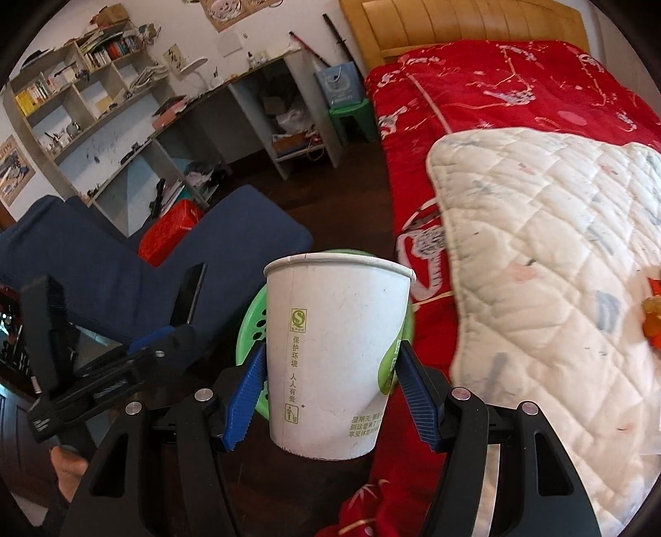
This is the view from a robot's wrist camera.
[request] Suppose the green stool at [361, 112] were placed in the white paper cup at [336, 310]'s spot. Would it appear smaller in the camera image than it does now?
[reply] No
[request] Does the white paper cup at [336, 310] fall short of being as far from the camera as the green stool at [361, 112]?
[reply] Yes
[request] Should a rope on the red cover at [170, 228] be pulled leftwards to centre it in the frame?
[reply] No
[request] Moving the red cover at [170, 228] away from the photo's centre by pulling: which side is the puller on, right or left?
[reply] Left
